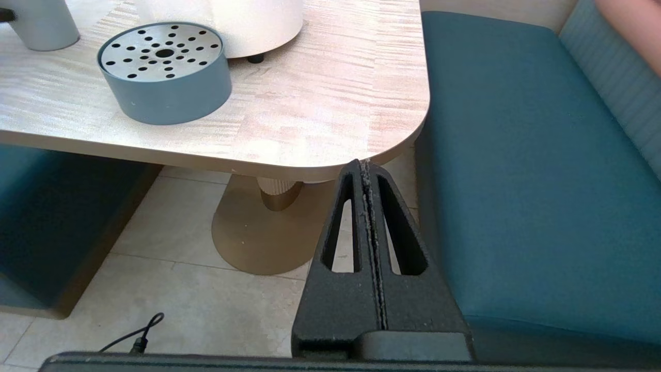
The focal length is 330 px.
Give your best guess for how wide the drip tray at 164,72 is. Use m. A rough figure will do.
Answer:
0.11 m
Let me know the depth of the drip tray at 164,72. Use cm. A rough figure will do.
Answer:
31 cm
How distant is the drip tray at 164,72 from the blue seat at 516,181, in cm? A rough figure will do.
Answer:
65 cm
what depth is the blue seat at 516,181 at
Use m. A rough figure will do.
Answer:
0.67 m
